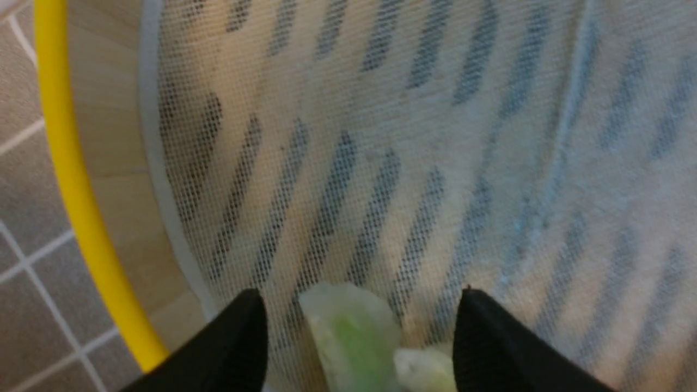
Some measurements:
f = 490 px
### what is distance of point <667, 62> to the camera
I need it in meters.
0.14m.

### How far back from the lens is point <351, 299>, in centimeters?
15cm.

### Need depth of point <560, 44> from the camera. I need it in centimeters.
15cm.

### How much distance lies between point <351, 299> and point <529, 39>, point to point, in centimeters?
10cm.

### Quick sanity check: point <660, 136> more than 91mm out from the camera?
Yes.

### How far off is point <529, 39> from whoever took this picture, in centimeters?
15cm.

